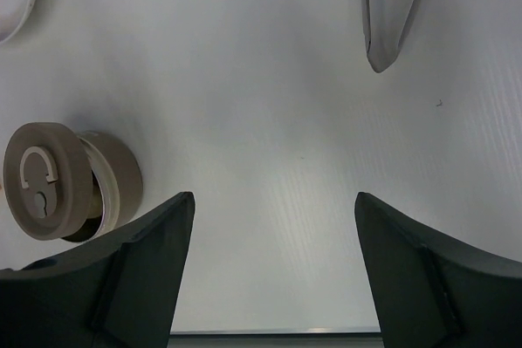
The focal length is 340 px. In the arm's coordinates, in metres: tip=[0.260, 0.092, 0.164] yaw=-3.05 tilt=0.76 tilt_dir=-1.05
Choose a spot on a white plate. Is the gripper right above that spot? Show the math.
White plate: pixel (13, 0)
Spot straight below the gripper: (342, 146)
Error right in the image ≈ -0.360 m
Error up in the image ≈ 0.147 m
Image right, in the arm's axes = (cos(yaw), sin(yaw)) = (cos(-3.05), sin(-3.05)) = (-0.996, -0.091)
Image up, in the arm's axes = (-sin(yaw), cos(yaw)) = (0.091, -0.996)
Move = error right × image right + error up × image up = -0.360 × (-0.996, -0.091) + 0.147 × (0.091, -0.996) = (0.372, -0.114) m
Target = tip + move = (0.260, 0.092) + (0.372, -0.114) = (0.632, -0.022) m
Distance to move = √(0.372² + (-0.114)²) = 0.389 m
Lined up (within 0.02 m)? 0.389 ≥ 0.02, so no
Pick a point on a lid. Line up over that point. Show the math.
Lid: pixel (48, 170)
Spot straight below the gripper: (342, 146)
Error right in the image ≈ -0.259 m
Error up in the image ≈ -0.025 m
Image right, in the arm's axes = (cos(yaw), sin(yaw)) = (cos(-3.05), sin(-3.05)) = (-0.996, -0.091)
Image up, in the arm's axes = (-sin(yaw), cos(yaw)) = (0.091, -0.996)
Move = error right × image right + error up × image up = -0.259 × (-0.996, -0.091) + (-0.025) × (0.091, -0.996) = (0.256, 0.048) m
Target = tip + move = (0.260, 0.092) + (0.256, 0.048) = (0.516, 0.140) m
Distance to move = √(0.256² + 0.048²) = 0.260 m
Lined up before the move (within 0.02 m)? 0.260 ≥ 0.02, so no
